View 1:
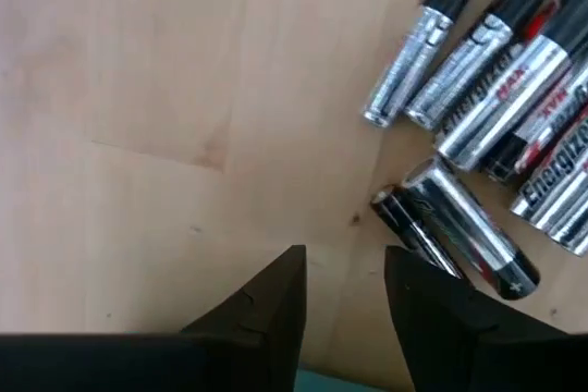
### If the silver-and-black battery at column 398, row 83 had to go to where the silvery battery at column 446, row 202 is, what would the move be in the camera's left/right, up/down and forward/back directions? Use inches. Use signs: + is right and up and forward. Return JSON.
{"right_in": 0.6, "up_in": -1.2, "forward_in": 0.2}

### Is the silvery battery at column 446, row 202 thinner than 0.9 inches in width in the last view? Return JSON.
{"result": true}

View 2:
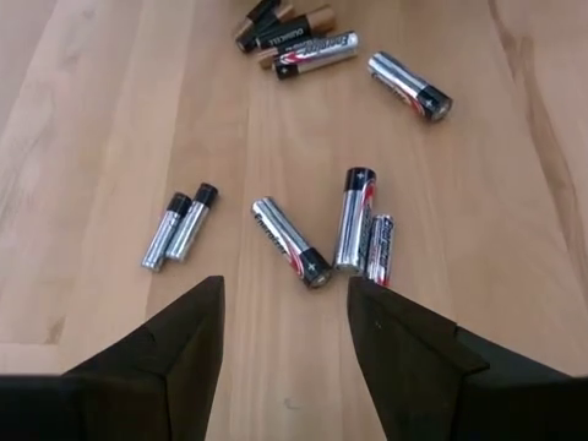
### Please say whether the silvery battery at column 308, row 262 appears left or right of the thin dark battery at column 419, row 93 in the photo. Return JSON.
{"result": "left"}

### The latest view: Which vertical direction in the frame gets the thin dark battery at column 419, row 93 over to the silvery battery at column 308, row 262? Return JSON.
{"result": "down"}

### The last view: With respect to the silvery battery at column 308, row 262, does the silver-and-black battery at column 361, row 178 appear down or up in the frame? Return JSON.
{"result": "up"}

